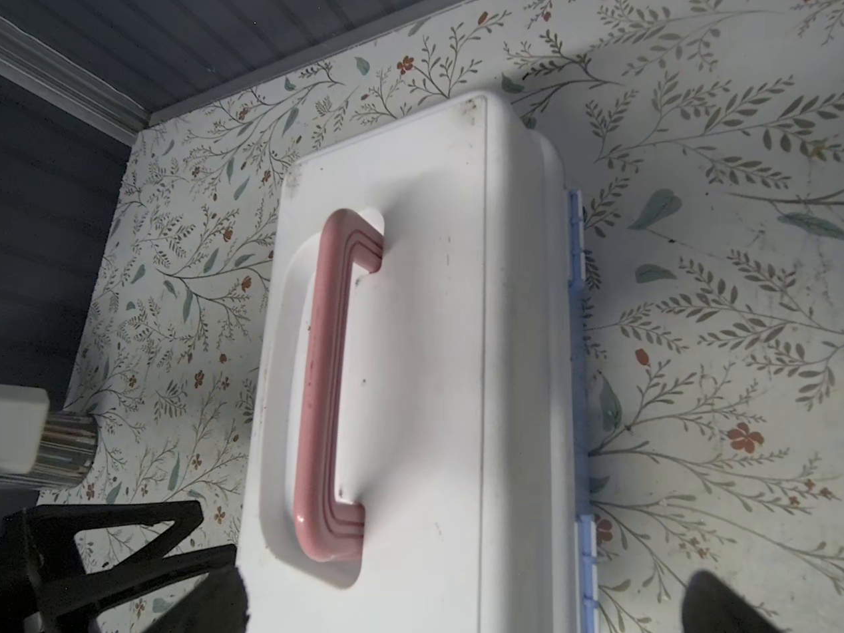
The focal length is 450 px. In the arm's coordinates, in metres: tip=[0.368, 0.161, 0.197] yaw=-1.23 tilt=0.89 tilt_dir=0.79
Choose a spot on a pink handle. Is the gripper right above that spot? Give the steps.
Pink handle: at (332, 395)
Where the gripper would land: (570, 551)
Offset right in the picture ~ -0.067 m
Offset up in the picture ~ 0.053 m
Picture right, in the arm's axes = (cos(yaw), sin(yaw)) = (cos(-1.23), sin(-1.23)) = (0.334, -0.942)
Picture up, in the arm's axes = (-sin(yaw), cos(yaw)) = (0.942, 0.334)
Move = offset right * picture right + offset up * picture up = -0.067 * (0.334, -0.942) + 0.053 * (0.942, 0.334) = (0.028, 0.081) m
Target = tip + move = (0.368, 0.161) + (0.028, 0.081) = (0.396, 0.242) m
Distance to move = sqrt(0.028**2 + 0.081**2) = 0.086 m
Lined up (within 0.02 m)? 0.086 >= 0.02, so no
